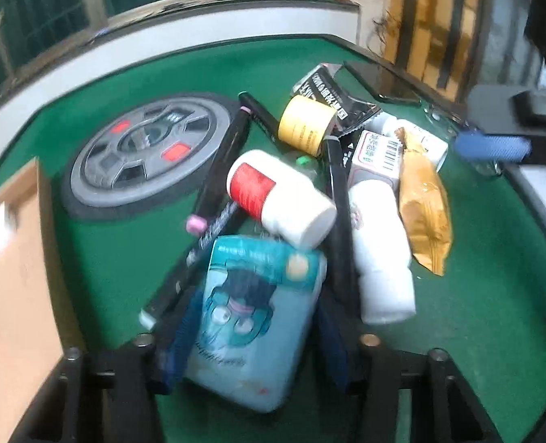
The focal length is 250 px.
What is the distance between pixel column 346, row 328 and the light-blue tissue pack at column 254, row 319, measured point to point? 4.1 centimeters
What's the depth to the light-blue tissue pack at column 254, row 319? 10.4 centimeters
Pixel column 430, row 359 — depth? 6.6 centimeters
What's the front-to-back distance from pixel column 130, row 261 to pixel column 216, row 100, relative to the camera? 13.7 centimeters
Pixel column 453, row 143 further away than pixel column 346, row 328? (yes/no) yes
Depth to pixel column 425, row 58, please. 98.8 centimeters
